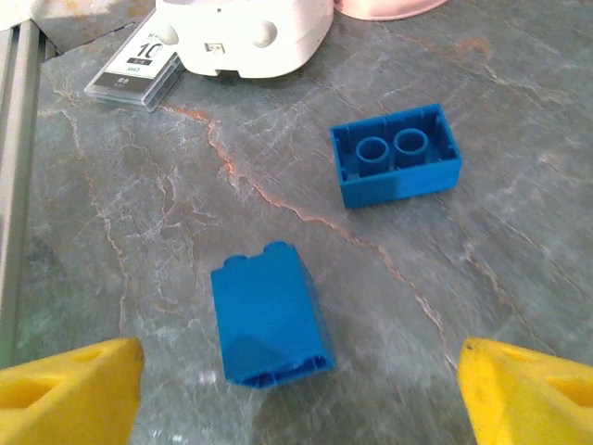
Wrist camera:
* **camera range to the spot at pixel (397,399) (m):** 0.125
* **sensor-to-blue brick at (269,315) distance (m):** 0.117
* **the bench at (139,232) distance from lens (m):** 0.185
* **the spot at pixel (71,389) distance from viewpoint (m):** 0.066
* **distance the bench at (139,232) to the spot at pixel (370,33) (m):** 0.176
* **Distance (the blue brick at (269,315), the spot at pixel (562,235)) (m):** 0.116
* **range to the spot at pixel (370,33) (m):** 0.219
